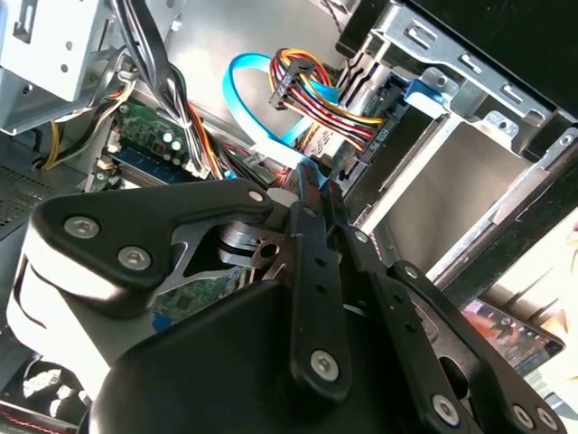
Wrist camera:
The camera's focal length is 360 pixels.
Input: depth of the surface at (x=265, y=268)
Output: 112 millimeters
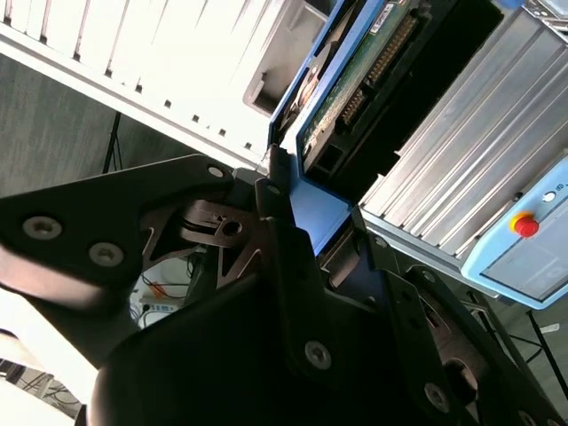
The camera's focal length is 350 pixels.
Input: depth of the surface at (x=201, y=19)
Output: 411 millimeters
